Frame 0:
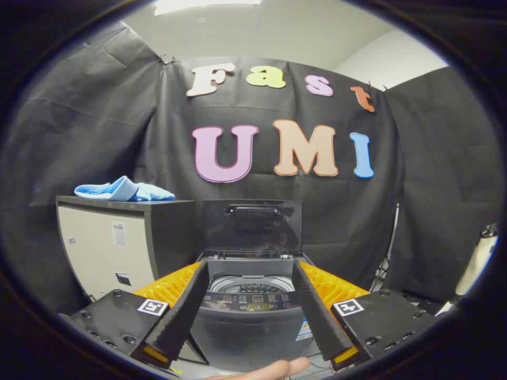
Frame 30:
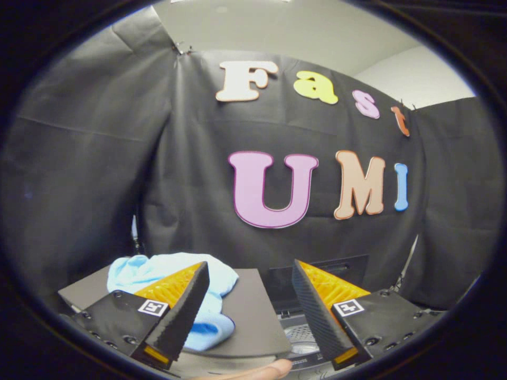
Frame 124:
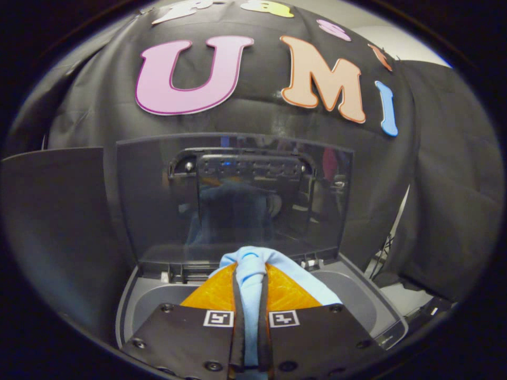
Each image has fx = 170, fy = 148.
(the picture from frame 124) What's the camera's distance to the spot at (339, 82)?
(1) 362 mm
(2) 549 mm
(1) 362 mm
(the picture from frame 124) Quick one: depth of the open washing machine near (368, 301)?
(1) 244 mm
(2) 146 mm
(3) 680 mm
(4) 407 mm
(2) 146 mm
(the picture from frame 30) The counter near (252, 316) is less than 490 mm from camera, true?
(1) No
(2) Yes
(2) Yes
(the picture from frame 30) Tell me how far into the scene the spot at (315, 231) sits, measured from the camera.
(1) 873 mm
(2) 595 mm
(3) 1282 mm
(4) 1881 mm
(2) 595 mm
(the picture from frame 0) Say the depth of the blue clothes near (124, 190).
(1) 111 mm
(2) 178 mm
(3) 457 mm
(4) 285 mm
(4) 285 mm
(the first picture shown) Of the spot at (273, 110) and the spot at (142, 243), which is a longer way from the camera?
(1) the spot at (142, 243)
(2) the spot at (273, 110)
(2) the spot at (273, 110)
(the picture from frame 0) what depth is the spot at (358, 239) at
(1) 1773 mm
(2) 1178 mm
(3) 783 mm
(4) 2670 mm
(3) 783 mm
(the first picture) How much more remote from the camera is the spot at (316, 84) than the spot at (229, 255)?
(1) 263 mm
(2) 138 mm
(1) 263 mm
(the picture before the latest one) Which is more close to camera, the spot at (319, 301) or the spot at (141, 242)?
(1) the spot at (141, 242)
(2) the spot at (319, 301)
(2) the spot at (319, 301)
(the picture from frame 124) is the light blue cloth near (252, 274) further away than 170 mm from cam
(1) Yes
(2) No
(2) No
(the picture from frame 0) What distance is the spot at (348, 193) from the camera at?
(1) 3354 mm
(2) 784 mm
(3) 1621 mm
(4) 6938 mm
(2) 784 mm
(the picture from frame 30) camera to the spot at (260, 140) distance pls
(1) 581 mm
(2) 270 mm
(1) 581 mm
